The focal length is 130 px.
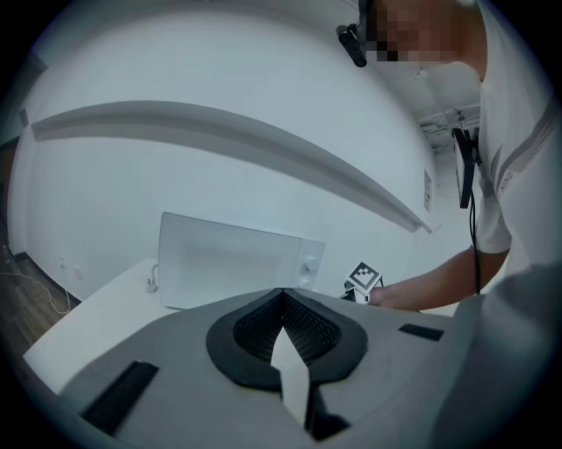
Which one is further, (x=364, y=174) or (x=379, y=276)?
(x=364, y=174)

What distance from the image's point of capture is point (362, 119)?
0.748m

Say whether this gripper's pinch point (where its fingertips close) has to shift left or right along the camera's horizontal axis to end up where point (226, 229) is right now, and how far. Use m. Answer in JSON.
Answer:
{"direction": "left", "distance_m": 0.135}

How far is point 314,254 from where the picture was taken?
40.4cm

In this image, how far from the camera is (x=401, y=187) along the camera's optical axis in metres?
0.975

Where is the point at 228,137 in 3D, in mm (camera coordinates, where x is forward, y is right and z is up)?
(643, -300, 491)

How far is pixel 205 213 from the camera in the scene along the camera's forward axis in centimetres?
64.3

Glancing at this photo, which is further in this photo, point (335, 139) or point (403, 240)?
point (403, 240)

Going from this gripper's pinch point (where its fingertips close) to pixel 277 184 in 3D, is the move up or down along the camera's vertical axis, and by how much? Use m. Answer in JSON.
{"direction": "up", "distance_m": 0.284}

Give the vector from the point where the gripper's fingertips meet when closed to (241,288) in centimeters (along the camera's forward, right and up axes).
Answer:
(21.5, -11.7, -11.9)

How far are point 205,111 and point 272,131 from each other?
1.173 feet

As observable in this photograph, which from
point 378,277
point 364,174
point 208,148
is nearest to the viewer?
point 378,277

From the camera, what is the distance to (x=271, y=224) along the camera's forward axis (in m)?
0.770

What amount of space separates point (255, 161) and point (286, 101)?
38.3 cm

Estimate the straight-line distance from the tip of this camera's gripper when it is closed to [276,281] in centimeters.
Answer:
27.9

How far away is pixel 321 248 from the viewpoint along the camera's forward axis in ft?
1.356

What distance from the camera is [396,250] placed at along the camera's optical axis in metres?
1.311

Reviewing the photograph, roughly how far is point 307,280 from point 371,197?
3.461ft

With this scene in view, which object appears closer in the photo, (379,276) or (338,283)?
(379,276)

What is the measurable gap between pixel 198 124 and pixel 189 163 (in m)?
0.246

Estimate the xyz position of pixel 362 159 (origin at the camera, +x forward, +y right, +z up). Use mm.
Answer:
(762, 542, 437)

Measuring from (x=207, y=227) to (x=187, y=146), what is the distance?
2.077 feet

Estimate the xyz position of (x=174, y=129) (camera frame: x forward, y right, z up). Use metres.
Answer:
(0.531, -0.610, 0.537)

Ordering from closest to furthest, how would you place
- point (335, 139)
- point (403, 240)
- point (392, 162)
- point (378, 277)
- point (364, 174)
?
point (378, 277)
point (335, 139)
point (364, 174)
point (392, 162)
point (403, 240)

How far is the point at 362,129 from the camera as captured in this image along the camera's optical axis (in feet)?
2.462

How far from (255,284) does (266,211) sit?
47.6 cm

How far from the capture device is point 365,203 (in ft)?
3.379
